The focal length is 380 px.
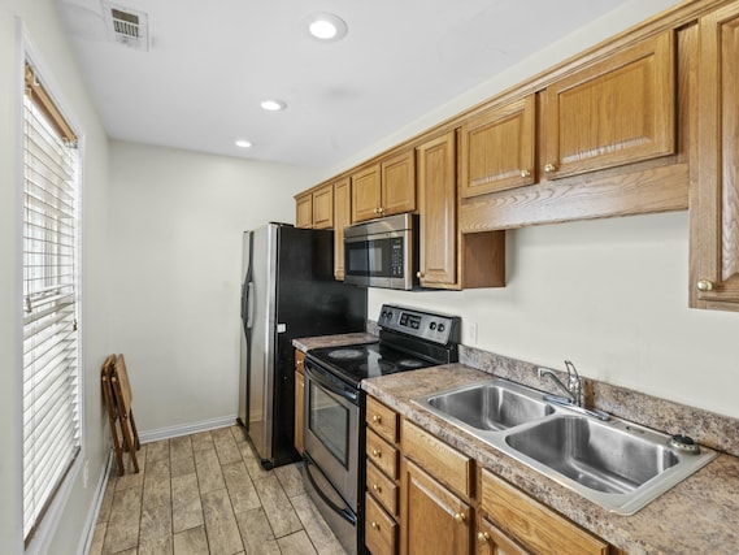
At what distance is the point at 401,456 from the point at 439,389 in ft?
1.14

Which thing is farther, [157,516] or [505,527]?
[157,516]

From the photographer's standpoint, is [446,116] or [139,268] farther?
[139,268]

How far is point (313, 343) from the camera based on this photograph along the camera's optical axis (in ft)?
9.16

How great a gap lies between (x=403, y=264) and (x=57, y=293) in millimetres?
1653

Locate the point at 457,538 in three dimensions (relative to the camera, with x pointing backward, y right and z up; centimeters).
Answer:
(-138, 32, -94)

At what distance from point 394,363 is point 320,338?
0.86m

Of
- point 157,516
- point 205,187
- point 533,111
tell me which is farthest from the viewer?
point 205,187

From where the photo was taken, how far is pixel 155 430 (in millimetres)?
3340

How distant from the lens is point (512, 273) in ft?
6.52

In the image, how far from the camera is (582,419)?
151 centimetres

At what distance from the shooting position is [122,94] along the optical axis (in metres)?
2.34

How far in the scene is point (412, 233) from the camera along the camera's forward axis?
2124 mm

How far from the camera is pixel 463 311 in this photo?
2290mm

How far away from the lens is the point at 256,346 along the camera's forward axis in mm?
3080

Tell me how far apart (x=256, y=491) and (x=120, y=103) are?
268 cm

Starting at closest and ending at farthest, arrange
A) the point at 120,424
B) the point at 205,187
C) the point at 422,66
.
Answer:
1. the point at 422,66
2. the point at 120,424
3. the point at 205,187

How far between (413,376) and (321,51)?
1.68m

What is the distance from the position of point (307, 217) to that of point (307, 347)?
4.39 ft

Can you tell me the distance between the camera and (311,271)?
2.99 m

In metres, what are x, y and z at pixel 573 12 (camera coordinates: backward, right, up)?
(-1.54, 0.82, 1.07)

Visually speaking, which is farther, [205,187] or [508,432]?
[205,187]

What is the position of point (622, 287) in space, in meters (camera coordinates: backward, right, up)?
(-1.52, 1.01, -0.04)
